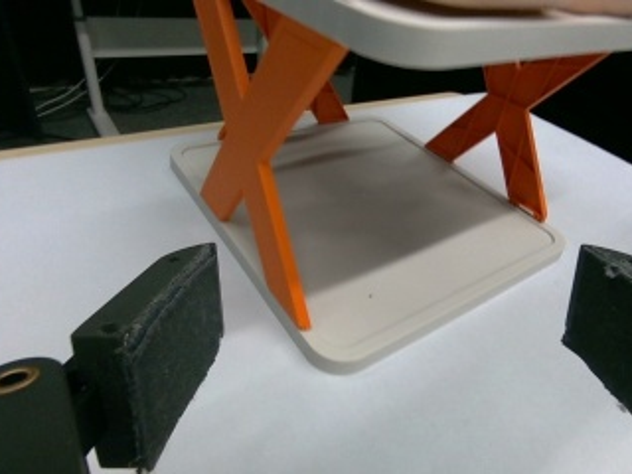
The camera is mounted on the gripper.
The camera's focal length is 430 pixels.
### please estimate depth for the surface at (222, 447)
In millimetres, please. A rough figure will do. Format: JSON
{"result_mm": 195}

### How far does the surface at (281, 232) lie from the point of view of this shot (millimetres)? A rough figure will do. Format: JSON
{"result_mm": 228}

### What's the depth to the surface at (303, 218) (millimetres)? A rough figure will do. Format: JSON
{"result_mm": 321}

